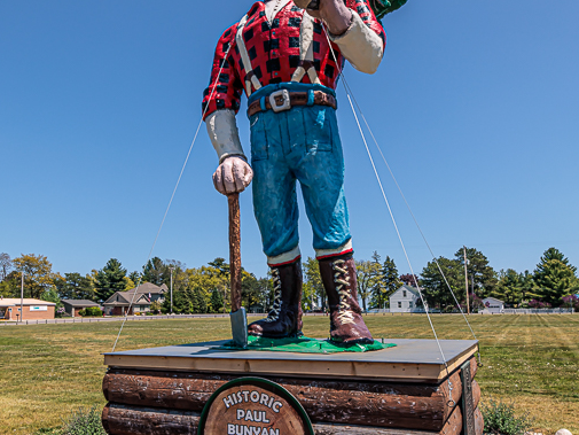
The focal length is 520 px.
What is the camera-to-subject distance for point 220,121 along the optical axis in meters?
4.01

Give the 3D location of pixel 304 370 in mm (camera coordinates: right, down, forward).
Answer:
(81, 883, 2998)

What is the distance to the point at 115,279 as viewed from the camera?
247 feet

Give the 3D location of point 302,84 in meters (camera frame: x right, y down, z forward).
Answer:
(0.08, -0.93, 3.76)

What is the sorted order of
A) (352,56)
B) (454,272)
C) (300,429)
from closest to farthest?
(300,429) < (352,56) < (454,272)

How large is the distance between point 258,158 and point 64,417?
5370mm

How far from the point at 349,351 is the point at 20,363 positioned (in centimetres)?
1402

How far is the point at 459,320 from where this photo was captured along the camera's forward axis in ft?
142

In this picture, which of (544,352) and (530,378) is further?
(544,352)

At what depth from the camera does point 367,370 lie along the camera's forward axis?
9.43 feet

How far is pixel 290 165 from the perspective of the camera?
3.88 m

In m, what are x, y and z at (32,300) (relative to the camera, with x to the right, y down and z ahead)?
(-31.85, 10.20, 61.81)

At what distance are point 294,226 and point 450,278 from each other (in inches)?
2847

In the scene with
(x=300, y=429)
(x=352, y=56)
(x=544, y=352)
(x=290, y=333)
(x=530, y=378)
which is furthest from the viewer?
(x=544, y=352)

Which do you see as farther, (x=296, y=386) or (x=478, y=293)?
(x=478, y=293)

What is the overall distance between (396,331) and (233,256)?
78.3 ft

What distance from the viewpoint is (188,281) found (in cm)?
7009

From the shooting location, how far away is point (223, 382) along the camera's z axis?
3207mm

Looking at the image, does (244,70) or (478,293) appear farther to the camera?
(478,293)

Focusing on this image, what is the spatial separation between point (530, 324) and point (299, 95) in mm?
34291

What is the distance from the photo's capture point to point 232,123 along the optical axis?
4.03m

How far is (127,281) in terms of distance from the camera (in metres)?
77.3

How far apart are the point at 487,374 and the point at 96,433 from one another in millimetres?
8896
